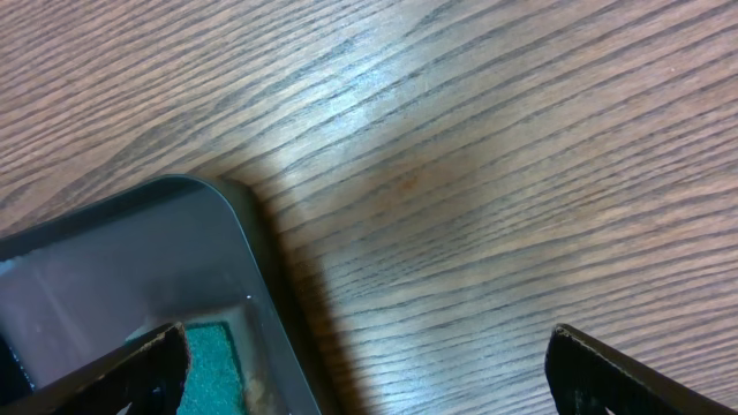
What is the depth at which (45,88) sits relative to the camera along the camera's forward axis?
7.34 inches

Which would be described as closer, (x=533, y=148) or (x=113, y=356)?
(x=113, y=356)

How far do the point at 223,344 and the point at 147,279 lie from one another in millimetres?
54

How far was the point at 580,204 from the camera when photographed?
0.180 m

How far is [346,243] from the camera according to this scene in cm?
19.2

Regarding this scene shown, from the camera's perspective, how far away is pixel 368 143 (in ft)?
0.594

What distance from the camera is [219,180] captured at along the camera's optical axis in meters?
0.179

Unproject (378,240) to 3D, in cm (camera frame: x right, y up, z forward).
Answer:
(0.7, -1.7, 19.1)

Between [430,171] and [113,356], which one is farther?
[430,171]

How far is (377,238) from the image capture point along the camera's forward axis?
7.50 inches

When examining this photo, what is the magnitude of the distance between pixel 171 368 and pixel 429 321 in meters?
0.138

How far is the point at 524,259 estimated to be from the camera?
0.616 ft

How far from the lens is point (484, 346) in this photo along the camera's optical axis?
0.199 m

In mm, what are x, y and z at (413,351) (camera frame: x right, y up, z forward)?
(26, -79, 203)

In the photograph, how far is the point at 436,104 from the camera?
0.175 m

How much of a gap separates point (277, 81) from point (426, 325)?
0.145m

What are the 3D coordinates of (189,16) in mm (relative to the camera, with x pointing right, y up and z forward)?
(-83, 89, 175)

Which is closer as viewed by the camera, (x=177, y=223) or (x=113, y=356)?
(x=113, y=356)

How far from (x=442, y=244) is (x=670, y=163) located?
11.2 cm

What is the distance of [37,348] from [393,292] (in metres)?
0.209
